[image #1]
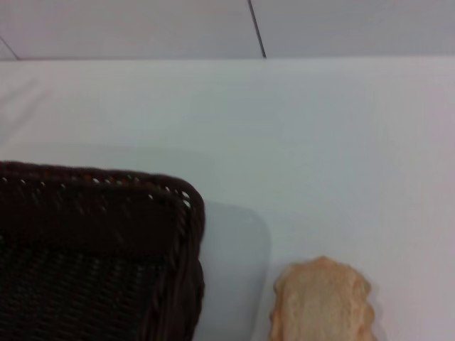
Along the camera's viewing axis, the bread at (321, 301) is 26.5 cm out.
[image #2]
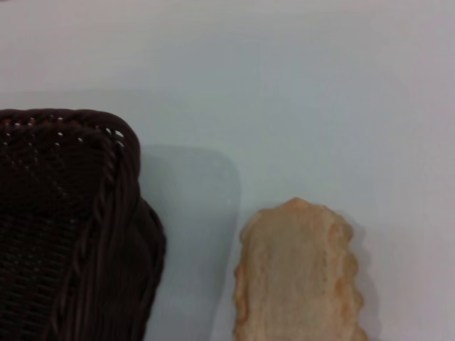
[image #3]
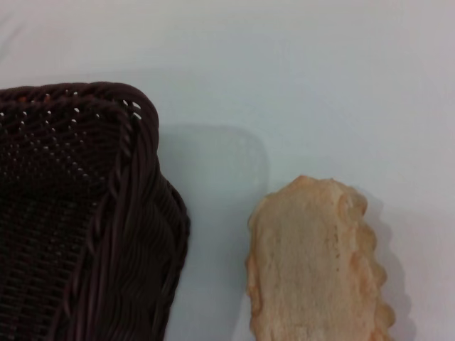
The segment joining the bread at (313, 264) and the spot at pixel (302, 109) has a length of 12.8 cm.
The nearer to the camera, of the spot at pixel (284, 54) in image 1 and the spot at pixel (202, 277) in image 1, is the spot at pixel (202, 277) in image 1.
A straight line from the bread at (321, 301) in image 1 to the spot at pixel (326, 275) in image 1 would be 1.8 cm long.
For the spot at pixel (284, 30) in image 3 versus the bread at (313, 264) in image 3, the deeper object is the spot at pixel (284, 30) in image 3.
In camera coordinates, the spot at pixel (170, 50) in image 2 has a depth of 39.8 cm.
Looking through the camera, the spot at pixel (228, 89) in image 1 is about 48.2 cm away.
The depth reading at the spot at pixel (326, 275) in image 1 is 27.6 cm.
